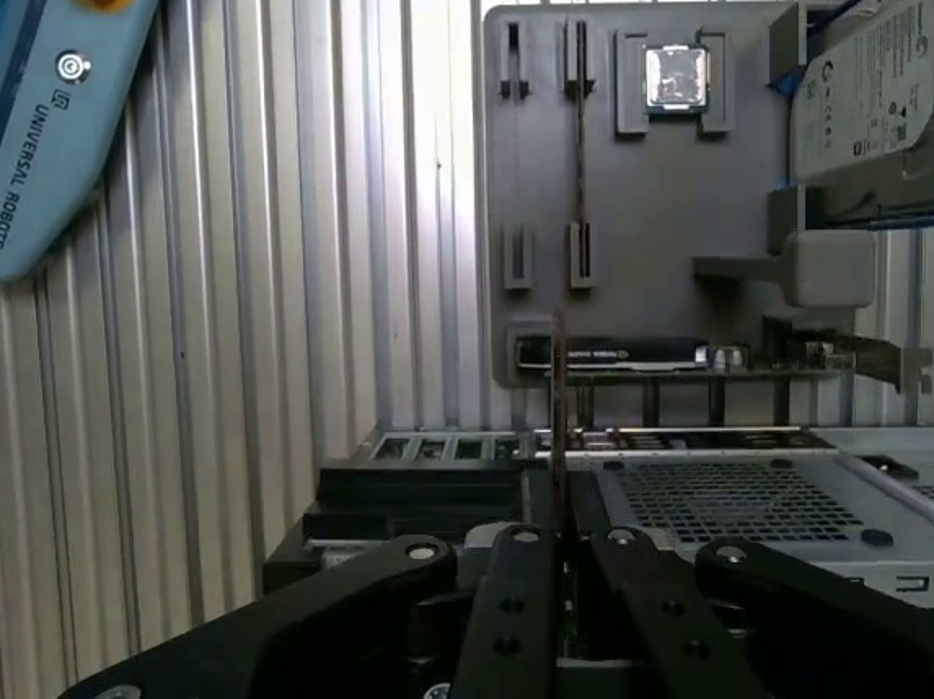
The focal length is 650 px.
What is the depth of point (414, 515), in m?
0.23
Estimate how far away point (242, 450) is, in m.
0.38
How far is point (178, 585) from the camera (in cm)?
39.0
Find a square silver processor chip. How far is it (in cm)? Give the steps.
Pixel: (677, 67)
Opposite edges: (676, 44), (676, 113)
Size in pixels = 113 - 44 = 69 px
Actual size: about 3.6 cm
Depth = focal length * actual size / size in pixels = 650 * 3.6 / 69 = 33.9 cm
